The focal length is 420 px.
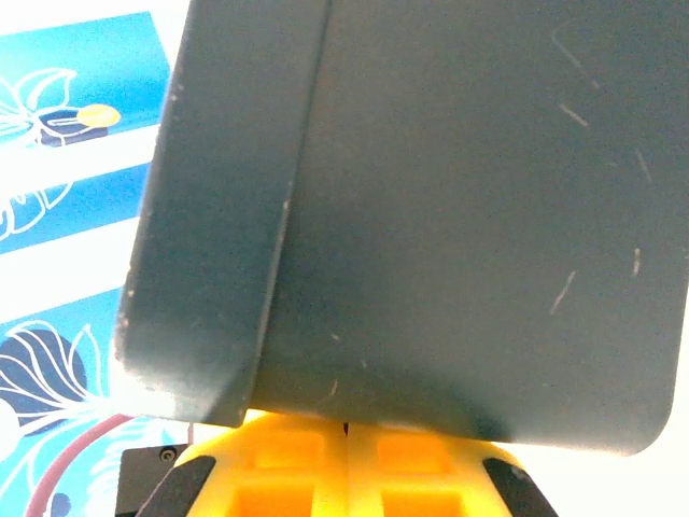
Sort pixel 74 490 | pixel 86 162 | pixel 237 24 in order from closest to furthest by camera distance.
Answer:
pixel 237 24
pixel 74 490
pixel 86 162

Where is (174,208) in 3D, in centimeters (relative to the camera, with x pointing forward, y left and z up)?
(5.9, 2.3, 0.7)

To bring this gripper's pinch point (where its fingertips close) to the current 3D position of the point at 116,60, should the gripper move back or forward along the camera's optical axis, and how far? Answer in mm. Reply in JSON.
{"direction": "forward", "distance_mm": 472}

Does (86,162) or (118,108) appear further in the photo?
(86,162)

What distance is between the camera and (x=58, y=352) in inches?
26.25

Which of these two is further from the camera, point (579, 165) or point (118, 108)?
point (118, 108)

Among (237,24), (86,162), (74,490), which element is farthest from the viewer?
(86,162)

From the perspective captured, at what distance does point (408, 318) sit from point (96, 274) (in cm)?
76.5

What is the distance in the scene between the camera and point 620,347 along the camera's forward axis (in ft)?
0.211

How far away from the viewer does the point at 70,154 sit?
0.713 meters

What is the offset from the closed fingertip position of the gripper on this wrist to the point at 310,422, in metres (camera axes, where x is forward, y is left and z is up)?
(-0.021, 0.007, 0.005)

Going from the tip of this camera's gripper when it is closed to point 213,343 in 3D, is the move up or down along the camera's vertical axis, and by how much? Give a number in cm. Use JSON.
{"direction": "up", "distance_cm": 2.2}

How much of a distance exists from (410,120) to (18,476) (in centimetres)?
82.2

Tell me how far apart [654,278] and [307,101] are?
0.195 ft

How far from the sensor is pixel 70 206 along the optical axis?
0.718 meters

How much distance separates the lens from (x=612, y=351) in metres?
0.064

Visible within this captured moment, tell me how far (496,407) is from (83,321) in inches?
30.14

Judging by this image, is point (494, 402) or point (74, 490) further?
point (74, 490)

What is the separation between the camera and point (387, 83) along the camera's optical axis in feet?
0.205

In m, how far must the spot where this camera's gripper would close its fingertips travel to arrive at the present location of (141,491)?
0.107

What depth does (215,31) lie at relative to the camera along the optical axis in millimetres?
60

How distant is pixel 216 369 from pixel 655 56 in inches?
3.29

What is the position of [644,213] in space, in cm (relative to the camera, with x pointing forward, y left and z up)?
(6.5, -4.7, 0.7)

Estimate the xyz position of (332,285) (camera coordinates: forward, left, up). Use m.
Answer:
(0.061, 0.001, -0.004)

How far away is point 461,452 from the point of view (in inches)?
2.58

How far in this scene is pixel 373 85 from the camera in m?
0.062

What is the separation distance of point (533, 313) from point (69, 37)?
634 mm
